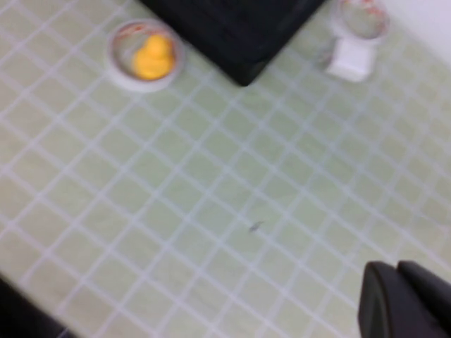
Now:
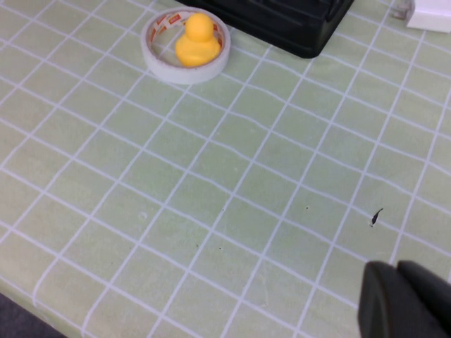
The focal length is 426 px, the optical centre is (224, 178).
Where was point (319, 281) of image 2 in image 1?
[203, 269]
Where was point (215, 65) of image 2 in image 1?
[164, 81]
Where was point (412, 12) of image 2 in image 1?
[330, 63]
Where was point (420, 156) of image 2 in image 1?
[300, 184]
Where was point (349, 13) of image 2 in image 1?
[285, 49]
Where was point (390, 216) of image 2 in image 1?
[266, 227]
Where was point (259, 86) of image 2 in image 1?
[195, 105]
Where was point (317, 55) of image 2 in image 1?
[249, 85]
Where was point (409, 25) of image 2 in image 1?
[327, 72]
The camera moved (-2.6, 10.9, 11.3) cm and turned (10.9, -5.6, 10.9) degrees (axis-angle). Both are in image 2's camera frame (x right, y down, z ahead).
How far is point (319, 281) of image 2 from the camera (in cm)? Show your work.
Same point in image 1: (203, 269)
Lens distortion: small
Without the rotation = (203, 269) rotated by (-10.9, 5.6, -10.9) degrees = (271, 357)
Parallax in y = 357 − 281 = 76 px
Pixels from centre = 357 − 178 = 179 px
Depth = (focal length × move down − pixels from centre × move ahead) ÷ parallax = (426 × 10.9 − 179 × 11.3) ÷ 76 = (4643.4 − 2022.7) ÷ 76 = 2620.7 ÷ 76 = 34.5 cm
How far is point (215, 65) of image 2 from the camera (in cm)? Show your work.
Same point in image 1: (164, 81)
Lens distortion: small
Without the rotation = (164, 81) rotated by (-10.9, 5.6, -10.9) degrees = (198, 172)
Parallax in y = 172 − 65 = 107 px
Pixels from centre = 172 − 178 = -6 px
Depth = (focal length × move down − pixels from centre × move ahead) ÷ parallax = (426 × 10.9 − (-6) × 11.3) ÷ 107 = (4643.4 − (-67.8)) ÷ 107 = 4711.2 ÷ 107 = 44.0 cm
